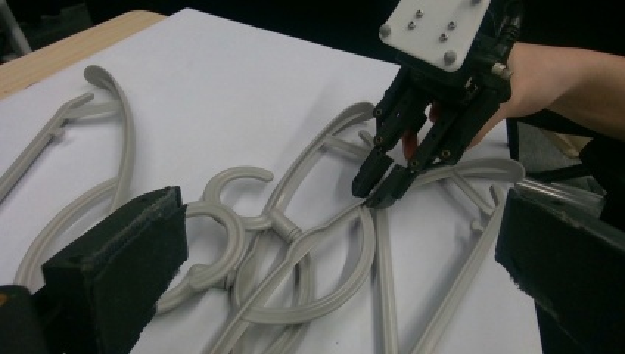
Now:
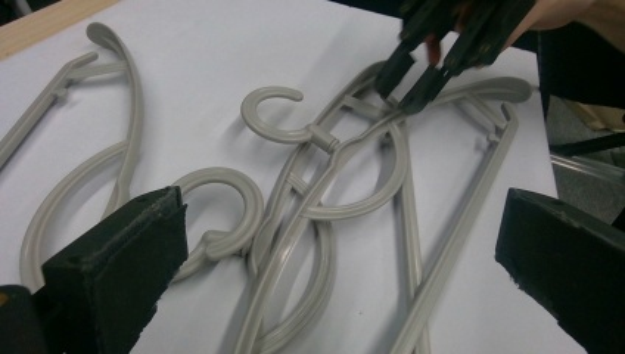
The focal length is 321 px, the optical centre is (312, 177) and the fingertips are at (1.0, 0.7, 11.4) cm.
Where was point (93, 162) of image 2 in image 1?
[87, 198]
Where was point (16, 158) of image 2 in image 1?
[14, 192]
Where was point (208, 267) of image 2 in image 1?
[192, 300]
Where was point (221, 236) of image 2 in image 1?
[206, 267]
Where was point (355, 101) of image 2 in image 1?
[336, 139]
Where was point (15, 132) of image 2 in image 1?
[15, 167]
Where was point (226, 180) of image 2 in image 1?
[211, 213]
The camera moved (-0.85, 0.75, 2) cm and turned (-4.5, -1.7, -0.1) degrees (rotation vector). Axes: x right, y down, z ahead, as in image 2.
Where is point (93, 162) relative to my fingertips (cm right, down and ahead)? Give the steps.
Match in image 1: (87, 198)
Lens distortion: small, but there's too little parallax to triangulate reliably
Depth ≈ 23.1 cm
Right of the camera ≈ -15.9 cm
Down from the camera ≈ -1.0 cm
Offset = (right, down, depth) - fingertips = (-15.9, -1.0, 23.1) - (1.0, 0.7, 11.4) = (-16.9, -1.7, 11.7) cm
Would the fingertips close on that exact spot? no
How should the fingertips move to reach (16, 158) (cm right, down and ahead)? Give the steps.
Match in image 1: (14, 192)
Lens distortion: small, but there's too little parallax to triangulate reliably
Depth ≈ 23.3 cm
Right of the camera ≈ -21.7 cm
Down from the camera ≈ -1.4 cm
Offset = (right, down, depth) - fingertips = (-21.7, -1.4, 23.3) - (1.0, 0.7, 11.4) = (-22.7, -2.1, 11.9) cm
Would the fingertips close on that exact spot? no
